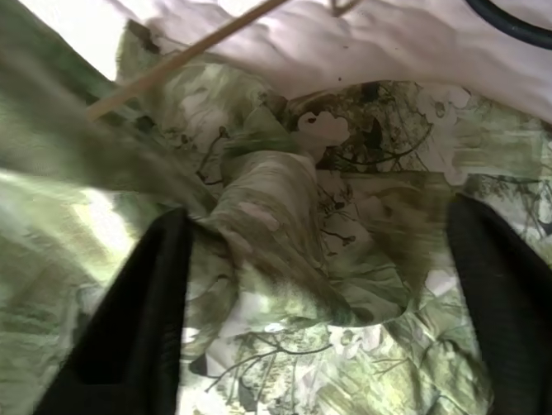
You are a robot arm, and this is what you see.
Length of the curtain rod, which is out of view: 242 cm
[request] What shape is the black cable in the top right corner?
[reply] A smooth, gentle curve
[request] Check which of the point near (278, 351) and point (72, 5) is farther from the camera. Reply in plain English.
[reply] Point (72, 5) is the more distant one.
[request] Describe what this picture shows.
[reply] A wrist camera looks down between two dark, blurry gripper fingers at crumpled green fabric with a floral and branch print, lying on a pale quilted surface with a thin tan stick-like object and a black cable near the top.
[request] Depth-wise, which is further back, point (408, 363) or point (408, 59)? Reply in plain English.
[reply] That's point (408, 59).
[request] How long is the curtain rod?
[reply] The curtain rod is 242 cm long.
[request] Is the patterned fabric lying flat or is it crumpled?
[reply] The patterned fabric is crumpled and bunched up.
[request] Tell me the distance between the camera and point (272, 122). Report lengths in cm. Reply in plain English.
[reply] I'd estimate 42.6 centimeters.
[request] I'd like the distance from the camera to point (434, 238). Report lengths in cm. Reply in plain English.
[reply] About 42.1 centimeters.
